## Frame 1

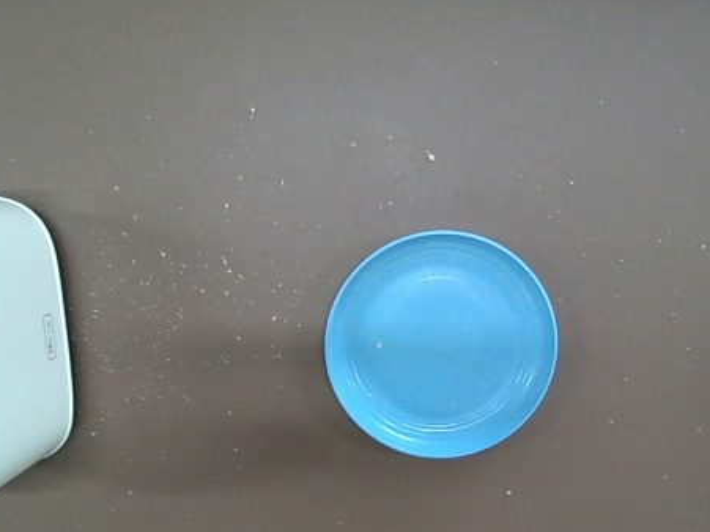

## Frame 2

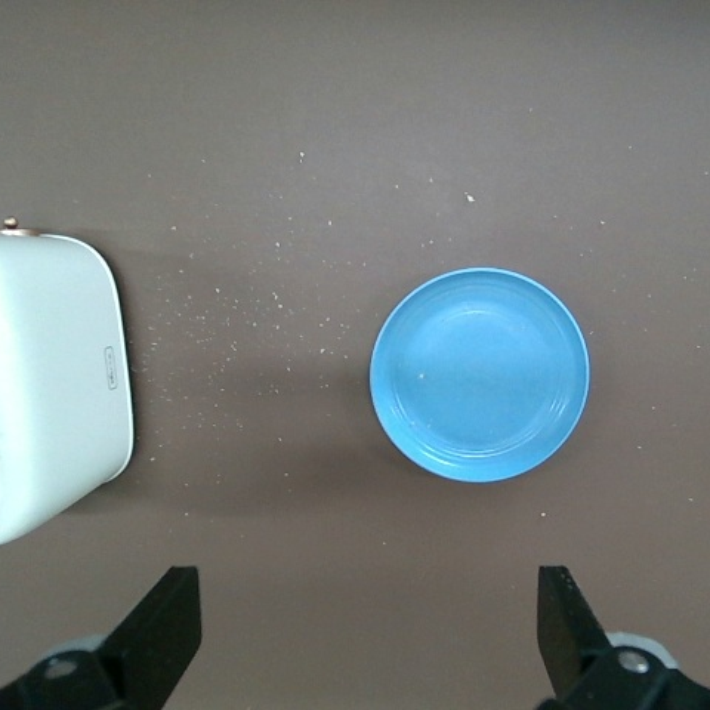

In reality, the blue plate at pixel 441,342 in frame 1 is 8 inches wide.
